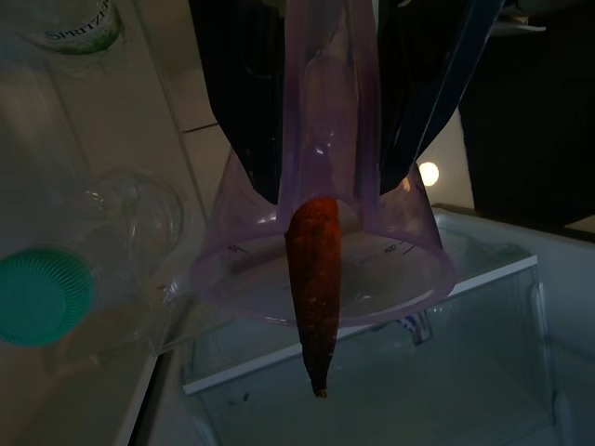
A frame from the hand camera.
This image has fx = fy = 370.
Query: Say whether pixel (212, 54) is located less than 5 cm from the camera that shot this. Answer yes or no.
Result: no
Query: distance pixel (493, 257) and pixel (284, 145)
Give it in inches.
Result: approx 19.3 in
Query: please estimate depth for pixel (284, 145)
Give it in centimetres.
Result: The depth is 8.1 cm.
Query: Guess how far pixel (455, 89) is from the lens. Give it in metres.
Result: It's about 0.074 m away.
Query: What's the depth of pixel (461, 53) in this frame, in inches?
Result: It's roughly 2.8 in from the lens.
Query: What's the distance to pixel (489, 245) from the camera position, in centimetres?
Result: Roughly 52.5 cm.
